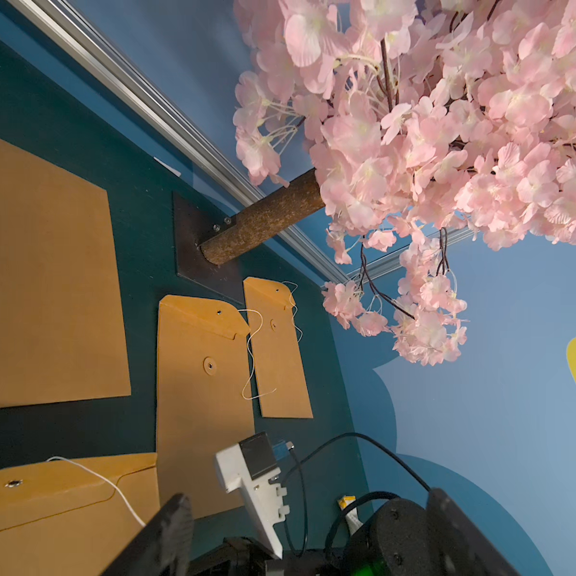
[request] What's the sideways correction so the jaws line up with the tree trunk at <284, 207>?
A) 33 millimeters to the left
B) 33 millimeters to the right
[reply] A)
[request] From the hand camera, give the tree trunk at <284, 207>'s vertical offset from the gripper centerline. (Unit: millimeters)
[reply] 10 millimeters up
[request] How far does the camera sit from the tree trunk at <284, 207>?
A) 440 millimeters
B) 855 millimeters
[reply] A)
